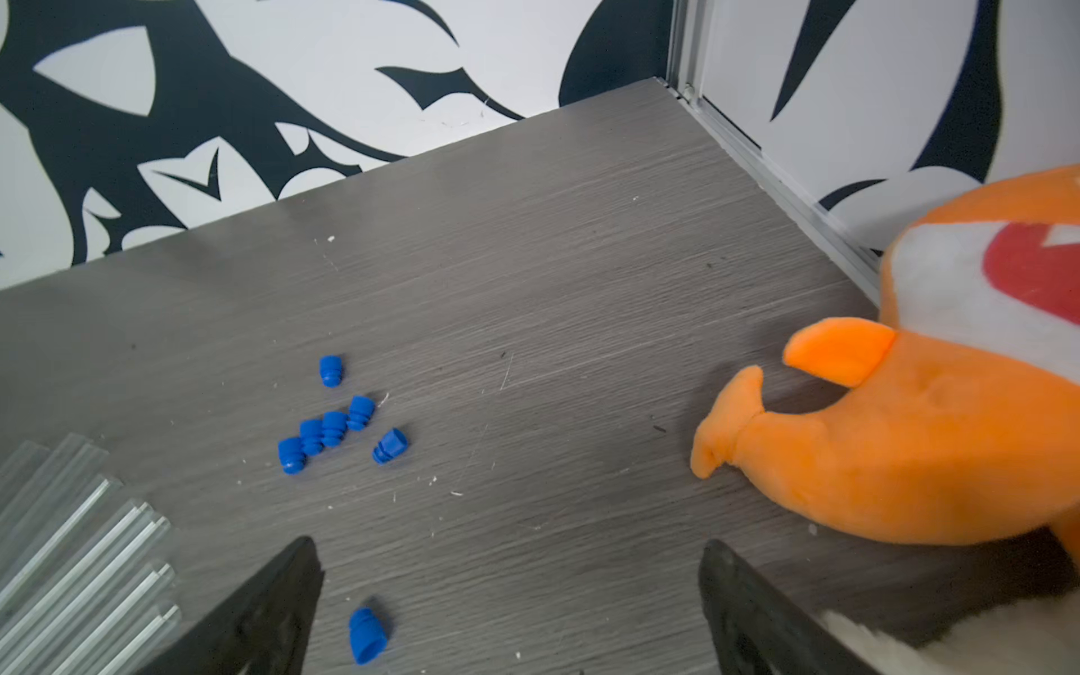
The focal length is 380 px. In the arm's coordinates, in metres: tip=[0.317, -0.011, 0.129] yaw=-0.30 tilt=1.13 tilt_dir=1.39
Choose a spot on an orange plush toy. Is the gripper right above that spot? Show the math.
Orange plush toy: pixel (935, 409)
Where the gripper would land: (582, 603)
Offset right in the picture: about 0.149 m
Offset up in the picture: about 0.052 m
Picture right, in the arm's axes = (cos(yaw), sin(yaw)) = (cos(-0.30), sin(-0.30)) = (0.955, -0.296)
Picture up, in the arm's axes = (-sin(yaw), cos(yaw)) = (0.296, 0.955)
Move = offset right * picture right + offset up * picture up = 0.149 * (0.955, -0.296) + 0.052 * (0.296, 0.955) = (0.158, 0.006) m
Goal = tip + move = (0.317, -0.011) + (0.158, 0.006) = (0.475, -0.005) m
Distance to move = sqrt(0.158^2 + 0.006^2) = 0.158 m
Lined up (within 0.02 m)? 0.158 >= 0.02, so no
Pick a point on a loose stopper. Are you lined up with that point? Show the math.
Loose stopper: pixel (367, 634)
Where the gripper would land: (582, 603)
Offset right in the picture: about -0.110 m
Offset up in the picture: about -0.013 m
Picture right, in the arm's axes = (cos(yaw), sin(yaw)) = (cos(-0.30), sin(-0.30)) = (0.955, -0.296)
Picture up, in the arm's axes = (-sin(yaw), cos(yaw)) = (0.296, 0.955)
Move = offset right * picture right + offset up * picture up = -0.110 * (0.955, -0.296) + (-0.013) * (0.296, 0.955) = (-0.109, 0.020) m
Goal = tip + move = (0.317, -0.011) + (-0.109, 0.020) = (0.208, 0.009) m
Distance to move = sqrt((-0.109)^2 + 0.020^2) = 0.111 m
Lined up (within 0.02 m)? 0.111 >= 0.02, so no
